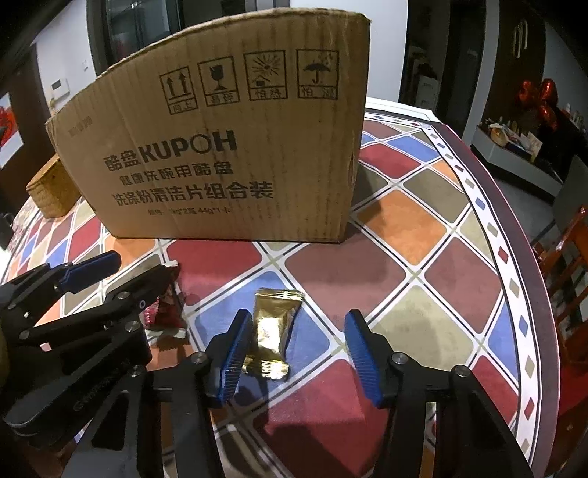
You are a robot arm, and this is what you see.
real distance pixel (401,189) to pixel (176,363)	24.6 centimetres
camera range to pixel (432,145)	28.0 centimetres
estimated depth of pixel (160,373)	6.6 centimetres
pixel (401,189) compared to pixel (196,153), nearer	pixel (196,153)
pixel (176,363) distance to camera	11.8 centimetres
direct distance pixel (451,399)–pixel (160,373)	10.6 centimetres
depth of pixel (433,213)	18.8 centimetres
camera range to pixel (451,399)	5.3 centimetres
